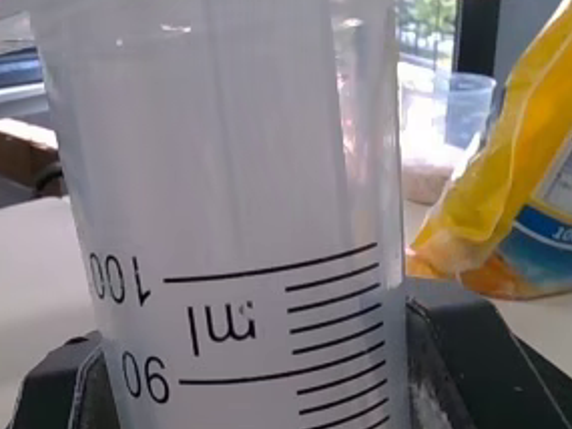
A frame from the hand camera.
Would you say the spot at pixel (x=450, y=263) lies more than 1 metre from where the camera is? Answer in JSON. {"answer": false}
Tell me how far into the scene the spot at pixel (x=257, y=75) sits, measured from the camera. [meters] Answer in JSON. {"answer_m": 0.073}
Determine whether the spot at pixel (x=263, y=343) is positioned at a distance of less than 0.04 metres from the camera. Answer in JSON. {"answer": false}
Which one is closer to the lens, the spot at pixel (x=506, y=199) or the spot at pixel (x=388, y=31), in this image? Answer in JSON. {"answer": "spot at pixel (x=388, y=31)"}
I want to know how far the spot at pixel (x=506, y=199) is from the spot at pixel (x=193, y=167). [meters] Answer in JSON. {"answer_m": 0.368}
Give the depth of the spot at pixel (x=193, y=167) relative to the camera. [meters] Answer in JSON. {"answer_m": 0.072}
How far off is the spot at pixel (x=304, y=301) from whoever took this picture? [meters] Answer in JSON. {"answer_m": 0.075}
dist the spot at pixel (x=304, y=301) to the spot at pixel (x=263, y=343)? [meters] Answer in JSON. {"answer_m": 0.005}
